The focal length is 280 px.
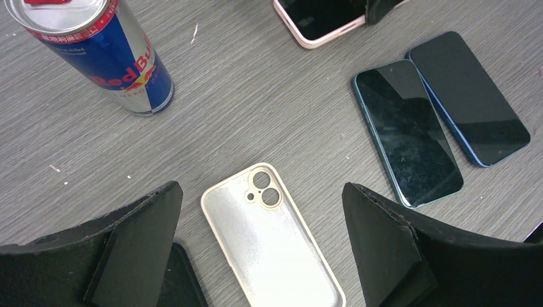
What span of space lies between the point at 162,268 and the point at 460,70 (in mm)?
338

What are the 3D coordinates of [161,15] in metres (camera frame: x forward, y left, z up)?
(0.291, 0.117, 0.147)

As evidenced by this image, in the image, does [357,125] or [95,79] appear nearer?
[95,79]

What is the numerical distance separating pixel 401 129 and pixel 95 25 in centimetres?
26.4

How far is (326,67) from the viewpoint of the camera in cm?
29.3

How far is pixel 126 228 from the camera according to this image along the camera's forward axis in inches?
3.48

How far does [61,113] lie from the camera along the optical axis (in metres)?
0.264

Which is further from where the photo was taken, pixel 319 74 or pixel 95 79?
pixel 319 74

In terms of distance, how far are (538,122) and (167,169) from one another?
0.396 meters

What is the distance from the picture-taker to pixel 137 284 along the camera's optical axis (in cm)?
9.7

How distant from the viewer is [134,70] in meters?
0.193

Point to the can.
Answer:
[115,57]

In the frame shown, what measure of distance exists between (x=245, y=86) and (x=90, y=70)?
0.140 m

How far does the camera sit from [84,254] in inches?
2.68

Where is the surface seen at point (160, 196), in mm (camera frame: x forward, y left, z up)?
(119, 48, -18)

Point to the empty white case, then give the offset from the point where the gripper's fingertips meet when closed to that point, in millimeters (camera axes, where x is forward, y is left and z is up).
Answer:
(275, 249), offset (103, -7, -69)

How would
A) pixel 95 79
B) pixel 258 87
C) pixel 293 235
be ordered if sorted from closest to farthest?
pixel 95 79, pixel 293 235, pixel 258 87

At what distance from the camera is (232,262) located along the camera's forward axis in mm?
248

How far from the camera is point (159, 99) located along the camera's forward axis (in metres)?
0.245
